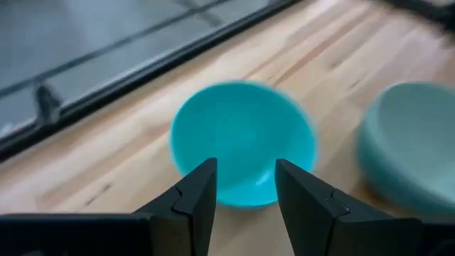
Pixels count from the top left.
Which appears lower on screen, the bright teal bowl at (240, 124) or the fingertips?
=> the fingertips
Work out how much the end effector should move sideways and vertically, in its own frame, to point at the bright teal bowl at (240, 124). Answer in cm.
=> right: 0.4 centimetres, down: 4.1 centimetres
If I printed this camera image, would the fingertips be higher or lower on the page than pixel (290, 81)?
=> lower
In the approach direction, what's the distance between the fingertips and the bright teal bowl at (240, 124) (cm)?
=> 18.8 centimetres
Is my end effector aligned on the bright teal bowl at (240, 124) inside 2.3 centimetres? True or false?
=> false
